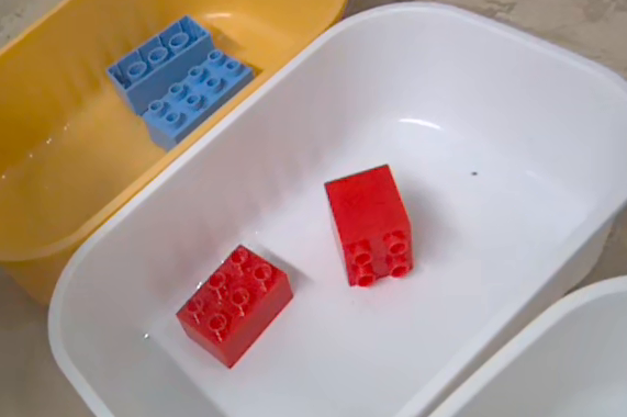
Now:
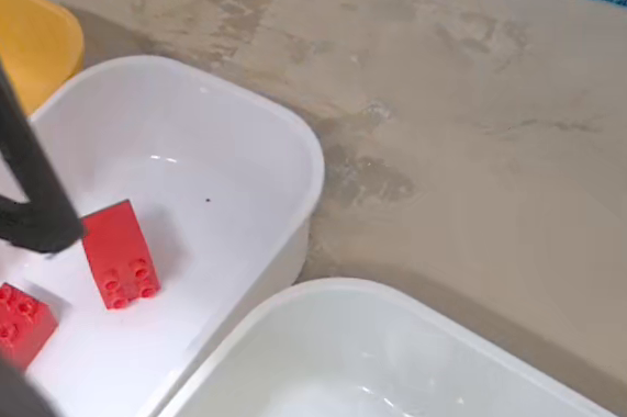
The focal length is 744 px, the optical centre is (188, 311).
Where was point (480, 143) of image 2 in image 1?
out of view
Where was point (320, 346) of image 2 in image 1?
out of view
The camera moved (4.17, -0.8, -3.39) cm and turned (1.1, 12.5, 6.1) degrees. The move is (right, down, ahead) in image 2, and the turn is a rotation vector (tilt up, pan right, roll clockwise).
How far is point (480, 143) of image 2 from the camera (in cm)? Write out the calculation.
Same point in image 1: out of view, so can't triangulate
Depth ≈ 42.6 cm
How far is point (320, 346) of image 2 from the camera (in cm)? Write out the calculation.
Same point in image 1: out of view, so can't triangulate
Depth ≈ 33.9 cm
